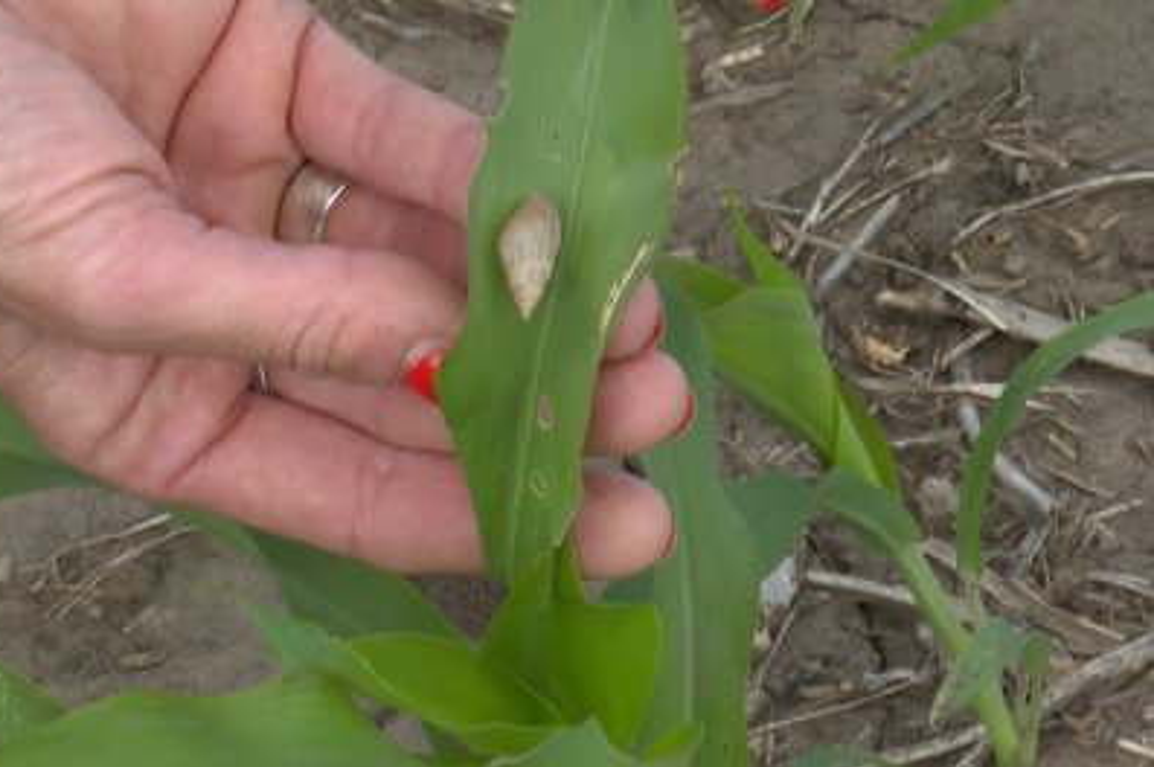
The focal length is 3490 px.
(1) Tell me if the snail shell at column 530, row 251 is nearer to the camera than 120 cm. Answer yes or no.
Solution: Yes.
(2) Tell me if point column 937, row 414 is nearer to the camera than 180 cm. Answer yes or no.
Solution: Yes.
(3) Tell me if the plant stem at column 957, row 646 is nearer to the camera than 49 cm. Answer yes or no.
Solution: No.
(4) Tell me if point column 21, row 756 is nearer to the camera than 100 cm. Answer yes or no.
Solution: Yes.
(5) Tell me if point column 370, row 204 is nearer to the camera than 100 cm. Answer yes or no.
Solution: Yes.
(6) Tell me if point column 1091, row 152 is nearer to the camera than 120 cm. Answer yes or no.
Solution: Yes.
(7) Not the pixel distance, the real one: how far is point column 937, row 414 from the snail shell at column 530, row 251? Measure in centimeters. Leave out the unit.
Solution: 25.7
(8) Checking: how far is point column 1091, row 152 from the plant stem at column 957, row 646? Measure in centimeters. Leave out the unit.
Solution: 18.7
